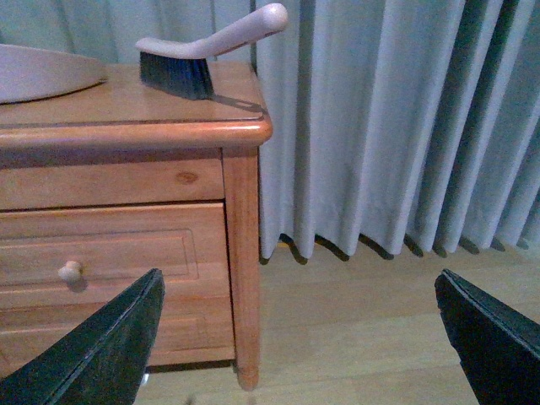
The spot at (514, 106) vs the spot at (470, 242): is the first one farther from the camera? (Y/N)
Answer: N.
At what distance from the camera does the spot at (443, 193) appear (inches)?
Answer: Its depth is about 31.8 inches.
Distance of the spot at (207, 25) relative to the spot at (443, 193) (inches)?
Answer: I'd say 25.4 inches.
Tell me if the spot at (341, 213) is nearer to the camera than 20 inches. (Y/N)
Answer: N.
What's the camera depth reading for the spot at (358, 390) (inches)?
Answer: Roughly 24.3 inches from the viewpoint.
What's the camera depth reading for the spot at (207, 25) (inches)?
Answer: About 24.8 inches from the camera.
What's the depth to the spot at (531, 124) (inches)?
Answer: Somewhere near 27.9 inches.
